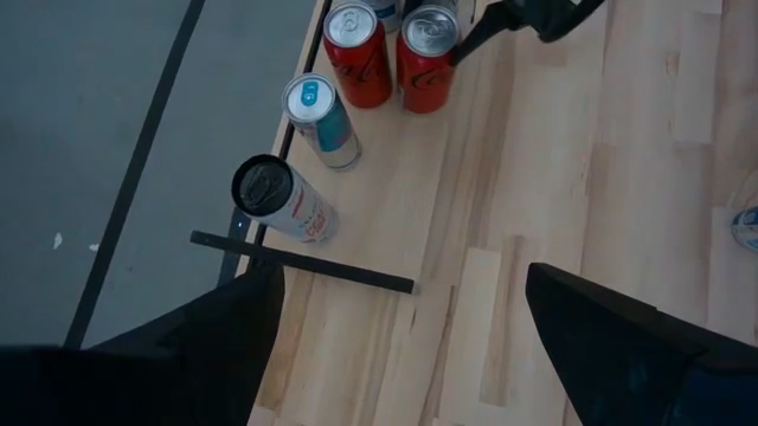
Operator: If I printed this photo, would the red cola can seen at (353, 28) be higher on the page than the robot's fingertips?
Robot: yes
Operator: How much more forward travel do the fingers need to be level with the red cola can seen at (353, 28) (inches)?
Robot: roughly 12.8 in
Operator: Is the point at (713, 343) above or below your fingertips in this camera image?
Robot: below
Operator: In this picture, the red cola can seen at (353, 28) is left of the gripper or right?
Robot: left
